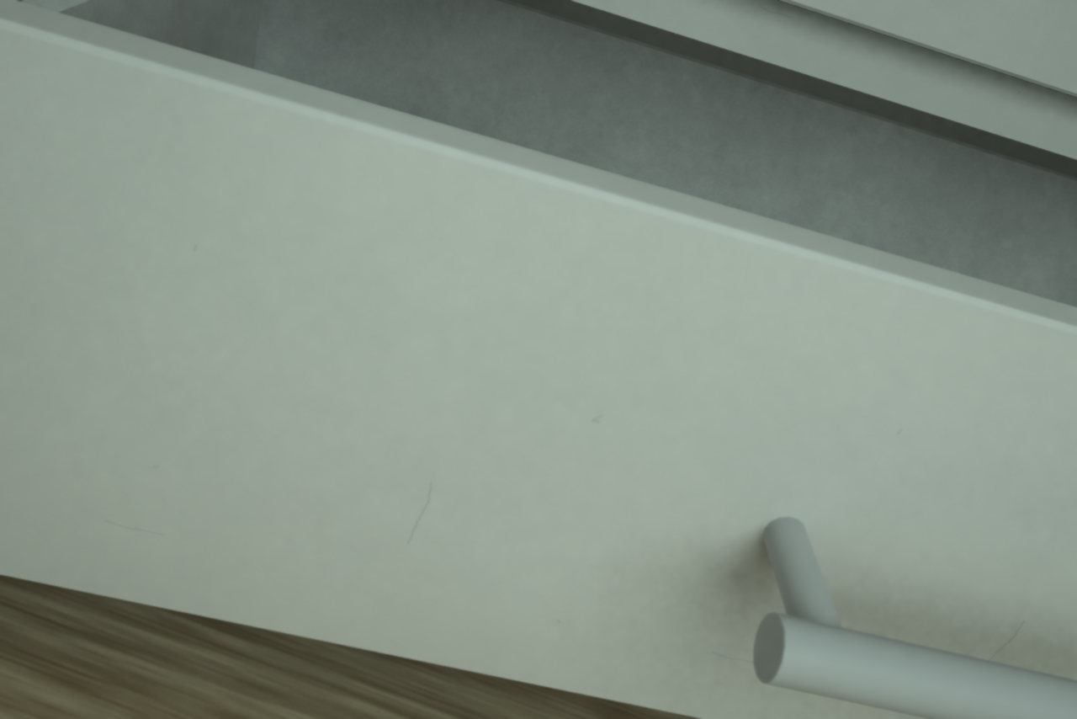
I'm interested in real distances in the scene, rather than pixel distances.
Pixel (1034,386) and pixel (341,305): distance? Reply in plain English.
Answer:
Between pixel (1034,386) and pixel (341,305), the distance is 4.6 inches.
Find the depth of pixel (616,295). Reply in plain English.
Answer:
Relative to the camera, pixel (616,295) sits at a depth of 5.7 inches.
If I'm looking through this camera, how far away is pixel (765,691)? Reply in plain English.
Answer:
Seen from the camera, pixel (765,691) lies at a depth of 7.6 inches.
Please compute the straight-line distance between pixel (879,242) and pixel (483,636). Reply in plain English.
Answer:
The segment joining pixel (879,242) and pixel (483,636) has a length of 12.0 inches.
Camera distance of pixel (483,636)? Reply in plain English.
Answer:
By my estimate, pixel (483,636) is 7.3 inches from the camera.
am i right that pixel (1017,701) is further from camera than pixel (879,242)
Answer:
no
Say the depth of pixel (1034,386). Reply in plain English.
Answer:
Seen from the camera, pixel (1034,386) lies at a depth of 6.0 inches.
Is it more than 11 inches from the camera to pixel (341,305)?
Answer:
no
